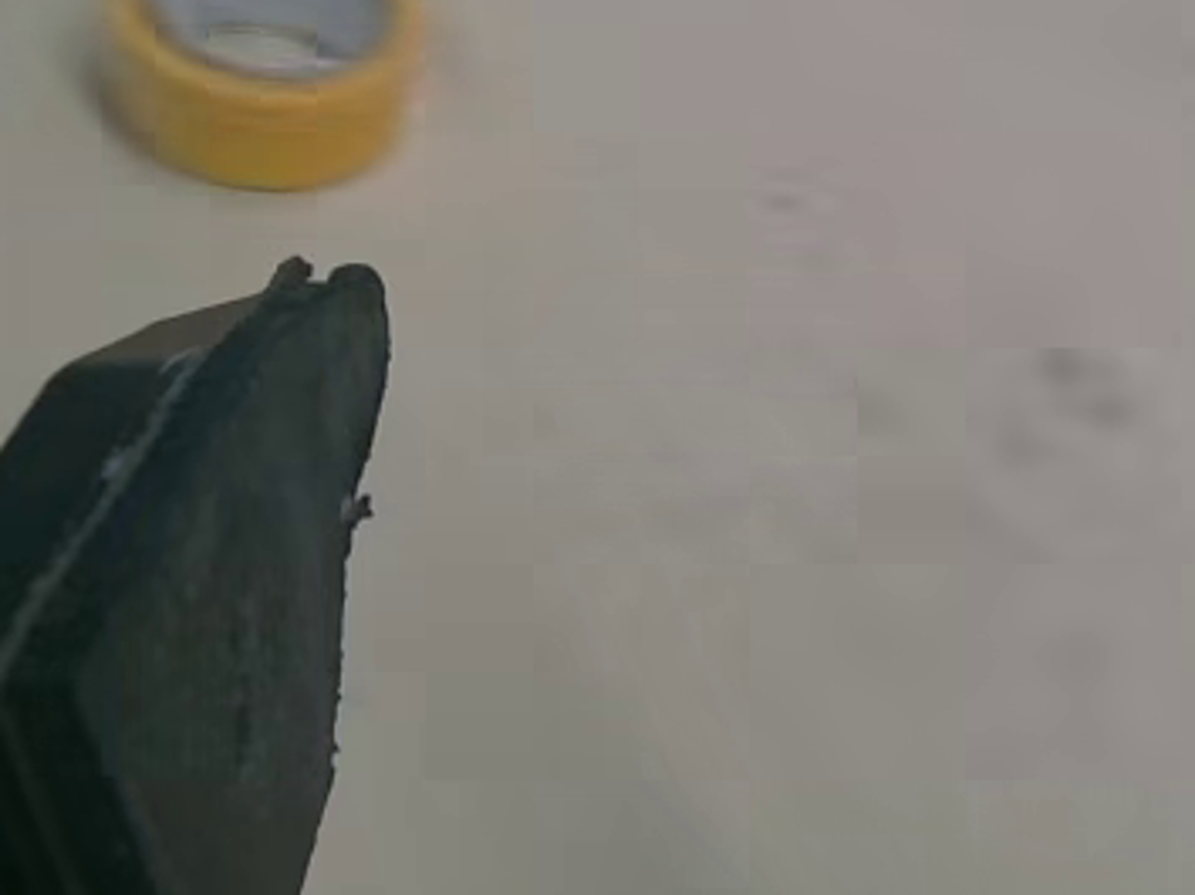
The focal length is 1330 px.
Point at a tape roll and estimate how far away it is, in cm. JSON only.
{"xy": [264, 38], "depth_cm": 22.4}
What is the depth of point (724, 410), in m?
0.216
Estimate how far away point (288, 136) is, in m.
0.210
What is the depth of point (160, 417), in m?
0.067
